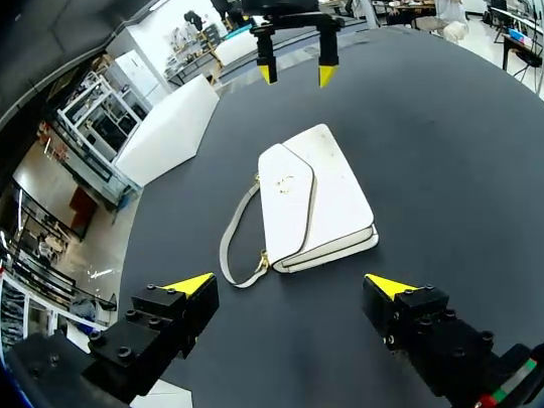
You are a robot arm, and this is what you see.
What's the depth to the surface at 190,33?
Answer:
3.755m.
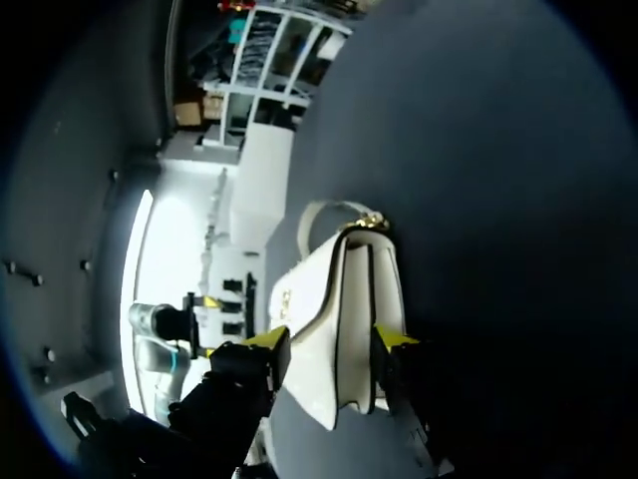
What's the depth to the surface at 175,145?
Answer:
2.660m.
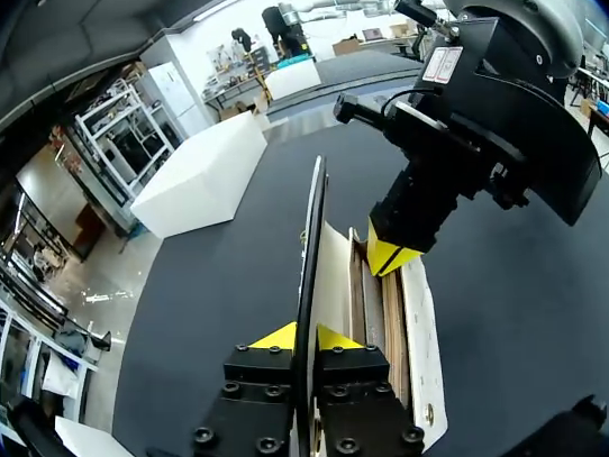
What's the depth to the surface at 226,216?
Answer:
0.553m.
